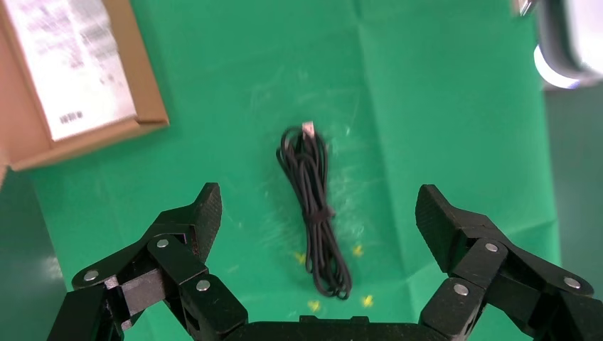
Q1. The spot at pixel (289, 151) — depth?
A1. 32.0cm

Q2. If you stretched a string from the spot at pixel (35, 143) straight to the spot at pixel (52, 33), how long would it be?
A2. 12.4cm

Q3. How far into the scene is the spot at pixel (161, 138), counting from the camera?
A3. 35.0cm

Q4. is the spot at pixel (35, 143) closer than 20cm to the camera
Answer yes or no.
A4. no

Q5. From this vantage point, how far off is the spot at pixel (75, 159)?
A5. 37.2cm

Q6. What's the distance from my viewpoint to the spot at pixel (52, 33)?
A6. 33.6cm

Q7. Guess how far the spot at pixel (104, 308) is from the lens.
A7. 8.3cm

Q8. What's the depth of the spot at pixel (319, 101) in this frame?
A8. 31.6cm

